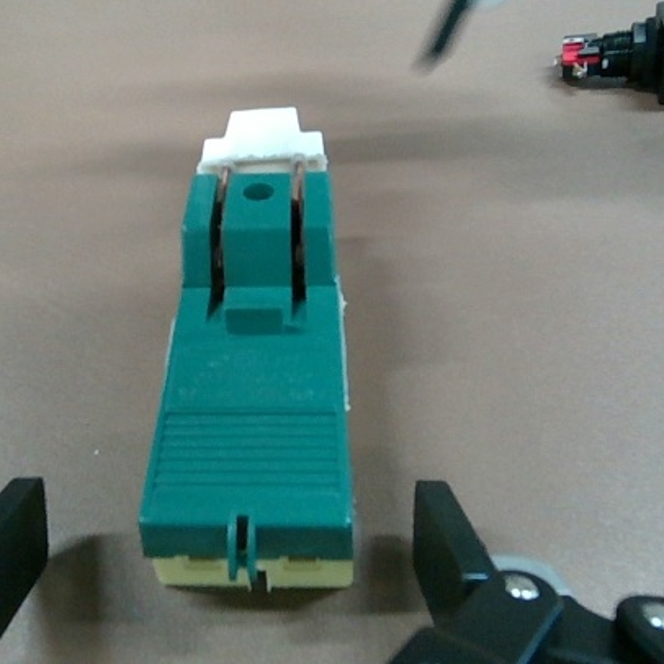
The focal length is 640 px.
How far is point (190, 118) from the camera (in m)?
0.318
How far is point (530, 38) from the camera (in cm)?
37.3
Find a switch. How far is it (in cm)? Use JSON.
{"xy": [255, 388], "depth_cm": 14.7}
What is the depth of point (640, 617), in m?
0.096
